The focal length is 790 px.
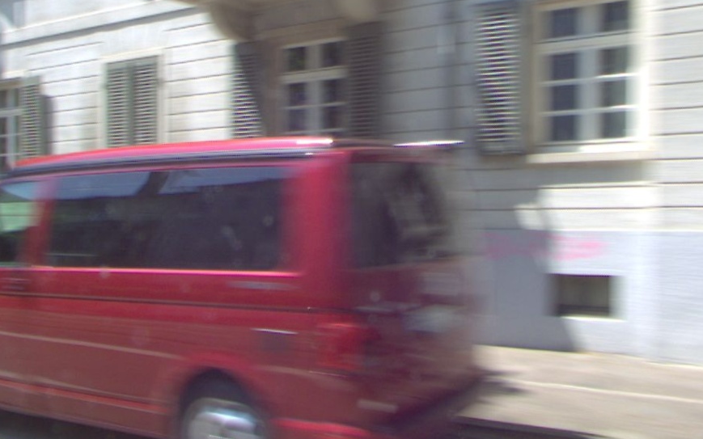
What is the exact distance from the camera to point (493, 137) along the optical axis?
9011 mm

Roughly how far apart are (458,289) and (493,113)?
4.67 m

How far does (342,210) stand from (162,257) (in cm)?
121

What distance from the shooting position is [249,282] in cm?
423

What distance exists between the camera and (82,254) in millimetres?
5034

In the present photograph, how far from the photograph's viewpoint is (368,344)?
4.00 meters

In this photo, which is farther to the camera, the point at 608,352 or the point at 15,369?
the point at 608,352

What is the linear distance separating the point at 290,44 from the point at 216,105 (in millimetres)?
1434

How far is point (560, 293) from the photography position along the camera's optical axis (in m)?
8.96

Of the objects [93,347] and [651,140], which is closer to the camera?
[93,347]

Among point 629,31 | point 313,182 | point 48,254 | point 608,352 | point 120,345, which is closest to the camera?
point 313,182

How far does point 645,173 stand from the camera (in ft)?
27.1

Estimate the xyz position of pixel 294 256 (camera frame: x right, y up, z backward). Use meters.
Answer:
(-0.30, -0.19, -4.14)

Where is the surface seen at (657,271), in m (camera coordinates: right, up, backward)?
(3.06, -0.50, -7.95)

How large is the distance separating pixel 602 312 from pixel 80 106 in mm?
8791

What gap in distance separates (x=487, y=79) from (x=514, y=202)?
4.51ft

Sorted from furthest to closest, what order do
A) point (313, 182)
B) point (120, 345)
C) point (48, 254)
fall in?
point (48, 254) > point (120, 345) > point (313, 182)

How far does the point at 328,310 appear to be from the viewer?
157 inches

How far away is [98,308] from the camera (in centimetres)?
487

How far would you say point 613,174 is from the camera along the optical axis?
8.44 meters

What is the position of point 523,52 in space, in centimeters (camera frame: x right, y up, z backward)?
(193, 179, -887)

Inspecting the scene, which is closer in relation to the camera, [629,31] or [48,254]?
[48,254]

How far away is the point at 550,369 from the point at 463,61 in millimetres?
3626
